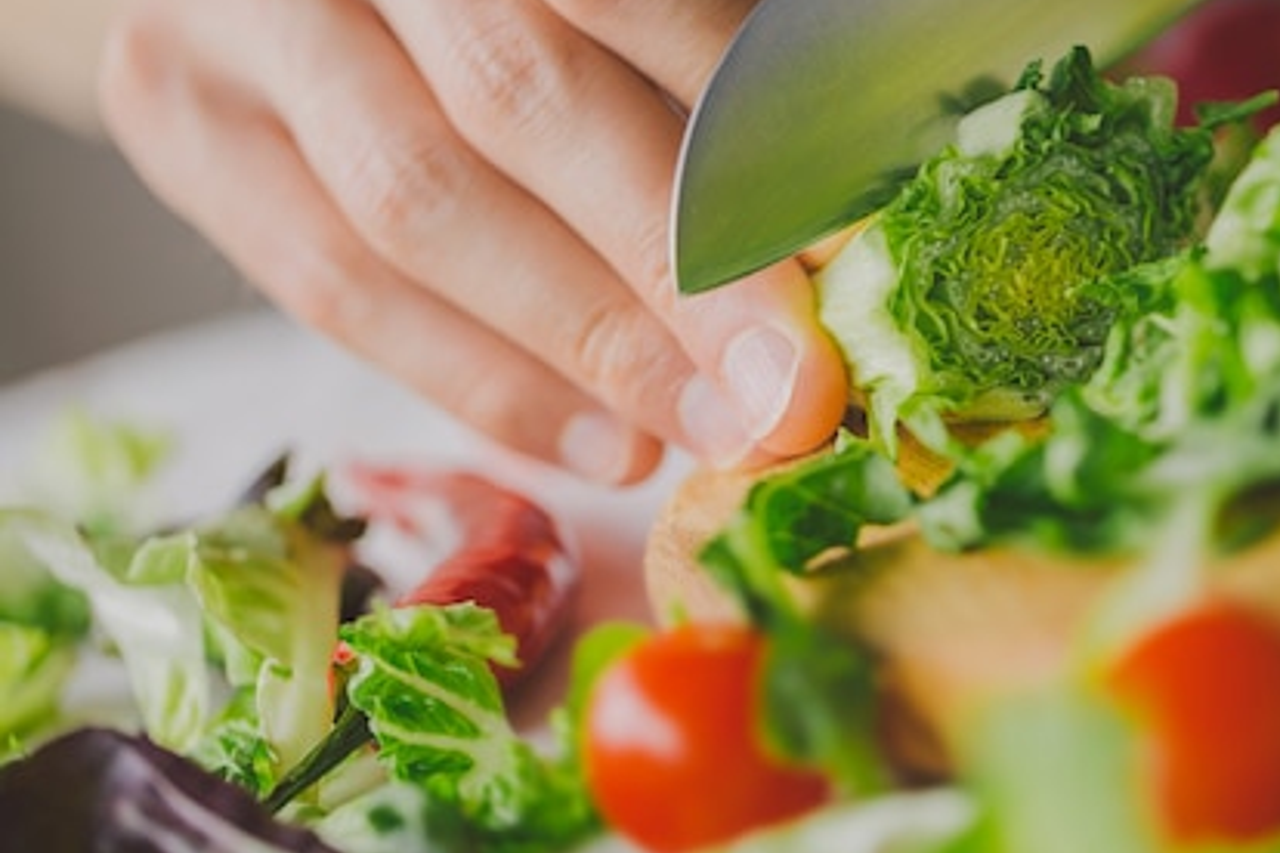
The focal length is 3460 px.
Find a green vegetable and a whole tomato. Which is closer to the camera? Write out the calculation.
Green vegetable: pixel (1015, 248), depth ≈ 49.9 cm
Whole tomato: pixel (687, 743), depth ≈ 41.2 cm
Depths: 41.2 < 49.9
Answer: whole tomato
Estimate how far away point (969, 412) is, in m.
0.506
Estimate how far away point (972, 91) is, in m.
0.509
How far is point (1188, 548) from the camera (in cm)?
40.7
